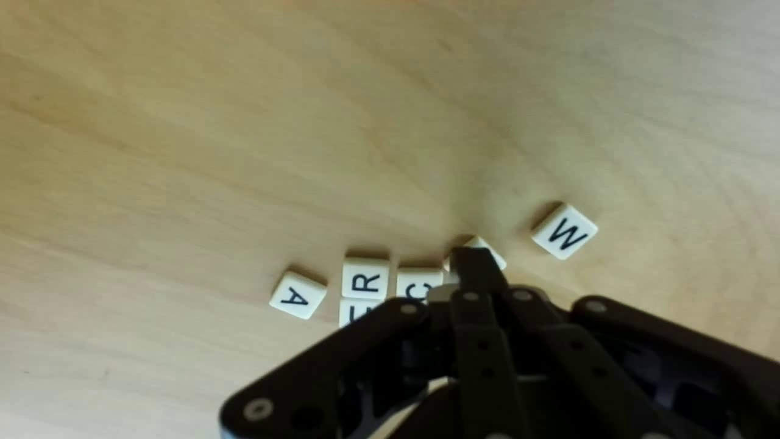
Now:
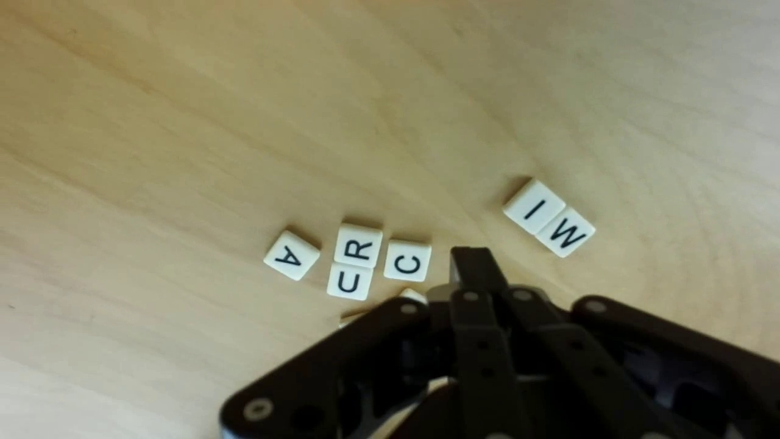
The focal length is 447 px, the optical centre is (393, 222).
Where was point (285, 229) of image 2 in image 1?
[287, 270]
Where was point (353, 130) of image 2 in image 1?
[345, 163]
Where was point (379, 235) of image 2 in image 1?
[386, 266]
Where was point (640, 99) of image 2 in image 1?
[658, 93]
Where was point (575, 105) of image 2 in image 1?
[584, 109]
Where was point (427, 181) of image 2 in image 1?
[431, 206]
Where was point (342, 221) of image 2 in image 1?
[346, 255]
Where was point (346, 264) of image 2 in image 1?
[355, 298]
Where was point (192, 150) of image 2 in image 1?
[179, 202]
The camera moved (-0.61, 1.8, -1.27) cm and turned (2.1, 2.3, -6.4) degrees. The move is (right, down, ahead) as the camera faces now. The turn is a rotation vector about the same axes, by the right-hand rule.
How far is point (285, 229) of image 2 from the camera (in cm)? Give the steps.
In image 1: (287, 270)
Lens distortion: small
Without the rotation = (287, 270) rotated by (-2.1, -2.3, 6.4) degrees = (262, 274)
Shift in y = 274 - 229 = 45 px
Pixels from centre = 274 - 222 = 52 px
Depth = (focal length * move down - pixels from centre * move ahead) / shift = (447 * 1.8 - 52 * (-1.27)) / 45 = (804.6 - (-66.04)) / 45 = 870.64 / 45 = 19.3 cm
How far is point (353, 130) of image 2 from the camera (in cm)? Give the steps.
In image 1: (345, 163)
Lens distortion: small
Without the rotation = (345, 163) rotated by (-2.1, -2.3, 6.4) degrees = (333, 173)
Shift in y = 173 - 130 = 43 px
Pixels from centre = 173 - 222 = -49 px
Depth = (focal length * move down - pixels from centre * move ahead) / shift = (447 * 1.8 - (-49) * (-1.27)) / 43 = (804.6 - 62.23) / 43 = 742.37 / 43 = 17.3 cm
